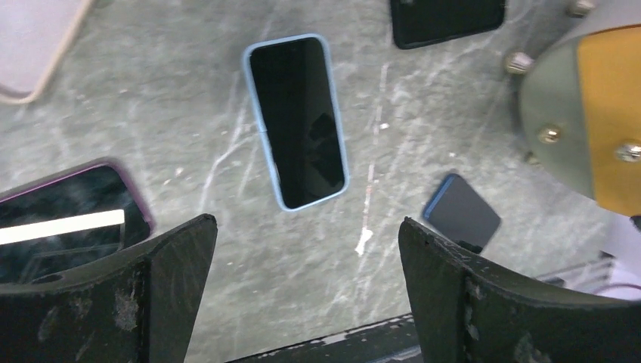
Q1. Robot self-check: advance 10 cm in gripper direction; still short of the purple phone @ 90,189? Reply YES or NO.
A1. NO.

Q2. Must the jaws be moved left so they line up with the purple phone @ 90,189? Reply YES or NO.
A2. YES.

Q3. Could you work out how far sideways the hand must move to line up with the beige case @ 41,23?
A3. The left/right gap between the gripper fingers and the beige case @ 41,23 measures 17.3 cm to the left.

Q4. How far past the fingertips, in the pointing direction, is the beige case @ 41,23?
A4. Moving straight along its axis, the tool tip reaches the level of the beige case @ 41,23 after 12.7 cm.

